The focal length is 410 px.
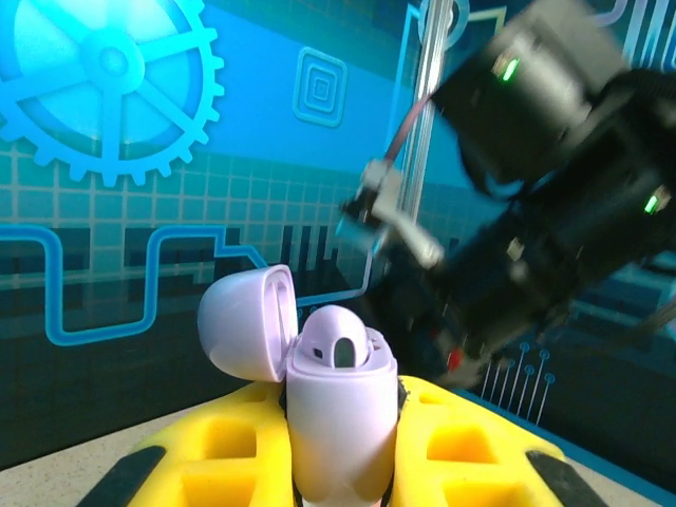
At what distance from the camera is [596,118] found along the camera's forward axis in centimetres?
17.2

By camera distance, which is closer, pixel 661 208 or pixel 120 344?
pixel 661 208

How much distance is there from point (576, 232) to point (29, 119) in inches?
20.62

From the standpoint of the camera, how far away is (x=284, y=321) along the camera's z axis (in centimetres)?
8.0

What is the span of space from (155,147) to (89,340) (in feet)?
0.873

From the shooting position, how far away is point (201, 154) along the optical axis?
584 millimetres

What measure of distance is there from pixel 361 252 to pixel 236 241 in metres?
0.315

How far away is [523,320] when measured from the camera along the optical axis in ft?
0.635

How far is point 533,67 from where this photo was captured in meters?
0.169

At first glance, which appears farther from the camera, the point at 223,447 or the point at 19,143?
the point at 19,143

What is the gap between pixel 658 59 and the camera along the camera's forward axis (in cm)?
63.0

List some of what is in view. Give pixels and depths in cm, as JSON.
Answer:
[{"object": "lid", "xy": [248, 322], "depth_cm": 7.0}]

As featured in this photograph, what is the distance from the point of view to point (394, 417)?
7.0cm

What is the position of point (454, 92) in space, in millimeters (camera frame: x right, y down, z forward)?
(51, -70, 179)

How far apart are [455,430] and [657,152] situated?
17.0cm

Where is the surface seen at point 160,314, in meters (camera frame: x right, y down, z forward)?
(-0.257, 0.088, 0.591)

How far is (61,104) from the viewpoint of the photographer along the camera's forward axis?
1.491 ft

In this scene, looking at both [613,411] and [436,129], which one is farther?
[436,129]
